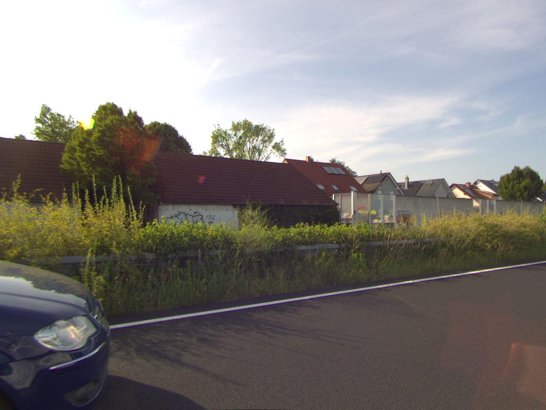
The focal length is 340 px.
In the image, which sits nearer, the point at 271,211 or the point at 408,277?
the point at 408,277

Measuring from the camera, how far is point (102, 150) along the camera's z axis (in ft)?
62.8

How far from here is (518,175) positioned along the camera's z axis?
57.1 m

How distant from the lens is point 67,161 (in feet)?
64.4

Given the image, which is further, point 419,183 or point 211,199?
point 419,183

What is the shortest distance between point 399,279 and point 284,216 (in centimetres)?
2231

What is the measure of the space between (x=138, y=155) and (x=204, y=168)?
6.97m

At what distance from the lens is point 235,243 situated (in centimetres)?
667

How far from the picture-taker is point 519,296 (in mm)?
6116

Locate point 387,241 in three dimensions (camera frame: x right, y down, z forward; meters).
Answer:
(3.12, 0.96, 9.35)

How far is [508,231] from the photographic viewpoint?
40.0 feet

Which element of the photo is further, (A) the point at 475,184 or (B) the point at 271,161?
(A) the point at 475,184

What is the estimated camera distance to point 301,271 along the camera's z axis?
22.8ft

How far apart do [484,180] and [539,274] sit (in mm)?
79617

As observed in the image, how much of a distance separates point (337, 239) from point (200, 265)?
147 inches

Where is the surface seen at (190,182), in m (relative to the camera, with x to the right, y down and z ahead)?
(-6.45, -1.70, 25.82)

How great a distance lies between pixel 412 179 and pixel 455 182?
39.4 feet

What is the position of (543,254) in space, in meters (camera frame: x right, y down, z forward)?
(9.35, 1.65, 12.18)

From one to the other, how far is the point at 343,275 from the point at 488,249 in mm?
6554

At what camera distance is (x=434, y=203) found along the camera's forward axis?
4229 cm

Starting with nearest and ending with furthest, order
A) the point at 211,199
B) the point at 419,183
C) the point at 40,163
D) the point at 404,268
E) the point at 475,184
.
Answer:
the point at 404,268 → the point at 40,163 → the point at 211,199 → the point at 419,183 → the point at 475,184

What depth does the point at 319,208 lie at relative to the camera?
104ft

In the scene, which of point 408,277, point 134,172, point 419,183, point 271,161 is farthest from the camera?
point 419,183
